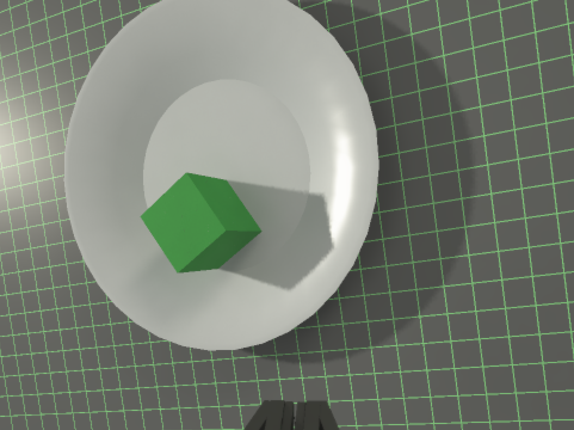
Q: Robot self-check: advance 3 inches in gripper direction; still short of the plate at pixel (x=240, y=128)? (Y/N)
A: Y
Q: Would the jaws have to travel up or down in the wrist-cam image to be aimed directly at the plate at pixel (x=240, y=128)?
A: up
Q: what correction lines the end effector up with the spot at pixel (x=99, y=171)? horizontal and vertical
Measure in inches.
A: 4.1 inches left and 0.1 inches up
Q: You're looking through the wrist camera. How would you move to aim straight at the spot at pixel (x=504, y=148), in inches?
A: 2.8 inches right and 1.0 inches up
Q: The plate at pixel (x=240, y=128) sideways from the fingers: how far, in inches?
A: 1.4 inches left
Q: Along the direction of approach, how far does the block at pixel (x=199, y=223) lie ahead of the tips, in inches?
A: 4.6 inches
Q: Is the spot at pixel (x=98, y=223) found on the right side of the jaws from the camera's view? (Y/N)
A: N
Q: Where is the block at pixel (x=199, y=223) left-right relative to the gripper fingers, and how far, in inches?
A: 1.8 inches left
